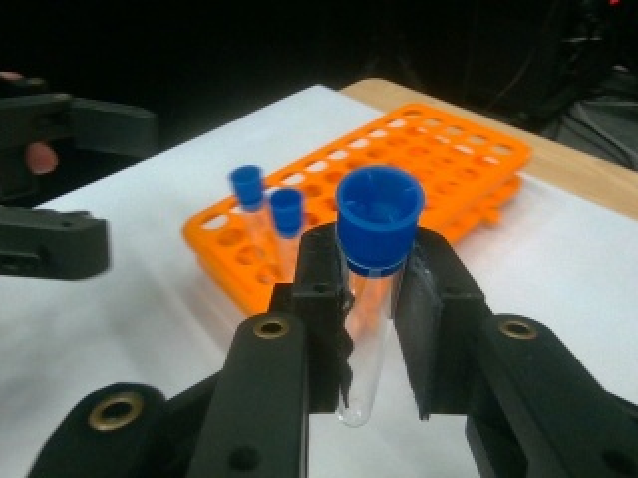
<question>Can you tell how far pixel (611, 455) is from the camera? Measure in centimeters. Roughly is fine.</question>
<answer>5cm.</answer>
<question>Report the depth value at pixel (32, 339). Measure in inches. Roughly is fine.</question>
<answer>12in.</answer>
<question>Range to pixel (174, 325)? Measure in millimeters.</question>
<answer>295mm.</answer>
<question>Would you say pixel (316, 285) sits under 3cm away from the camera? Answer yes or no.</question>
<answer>No.</answer>
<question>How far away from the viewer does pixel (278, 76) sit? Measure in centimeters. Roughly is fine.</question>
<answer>133cm.</answer>
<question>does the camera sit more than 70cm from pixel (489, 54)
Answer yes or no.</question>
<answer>Yes.</answer>
